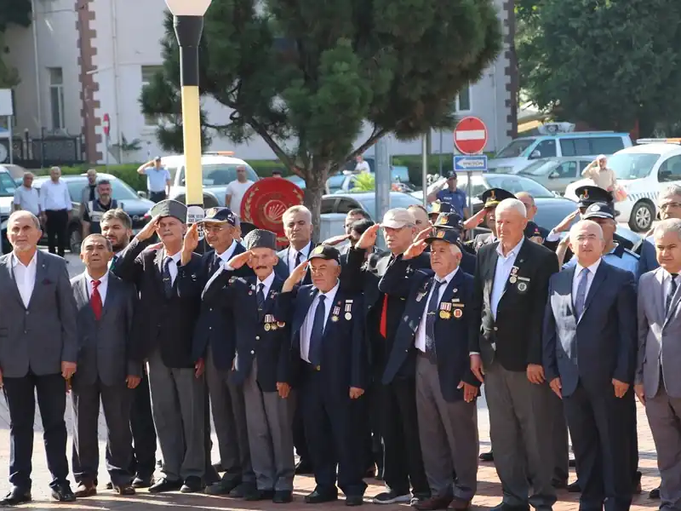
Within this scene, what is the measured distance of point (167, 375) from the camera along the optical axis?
17098mm

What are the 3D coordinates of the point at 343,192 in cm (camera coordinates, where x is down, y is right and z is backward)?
(-129, 6, -4668)

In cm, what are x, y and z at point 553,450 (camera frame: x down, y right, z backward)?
(133, 146, -1574)

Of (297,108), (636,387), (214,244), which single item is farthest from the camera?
(297,108)

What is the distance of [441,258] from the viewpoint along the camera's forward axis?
15383 mm

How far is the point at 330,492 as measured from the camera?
52.8 feet

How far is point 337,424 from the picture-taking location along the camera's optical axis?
1608cm

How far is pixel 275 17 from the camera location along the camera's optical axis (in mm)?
25830

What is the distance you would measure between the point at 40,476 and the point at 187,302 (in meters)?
2.11

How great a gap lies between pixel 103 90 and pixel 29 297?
2367 inches

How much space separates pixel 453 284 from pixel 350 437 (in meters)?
1.39

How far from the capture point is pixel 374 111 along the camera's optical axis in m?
26.5

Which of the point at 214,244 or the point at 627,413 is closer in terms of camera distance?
the point at 627,413

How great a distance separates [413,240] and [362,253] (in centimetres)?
37

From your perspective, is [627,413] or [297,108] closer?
[627,413]

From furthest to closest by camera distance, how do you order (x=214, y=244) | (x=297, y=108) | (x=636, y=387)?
(x=297, y=108), (x=214, y=244), (x=636, y=387)

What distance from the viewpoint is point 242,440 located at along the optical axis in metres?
16.8

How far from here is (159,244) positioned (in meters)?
17.3

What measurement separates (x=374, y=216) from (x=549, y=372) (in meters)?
24.3

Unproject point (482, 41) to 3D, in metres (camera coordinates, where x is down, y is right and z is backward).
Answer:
(-2.47, 1.64, -26.60)

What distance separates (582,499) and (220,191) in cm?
3480

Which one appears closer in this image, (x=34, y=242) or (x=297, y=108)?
(x=34, y=242)

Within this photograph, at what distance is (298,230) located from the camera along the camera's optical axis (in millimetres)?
17733
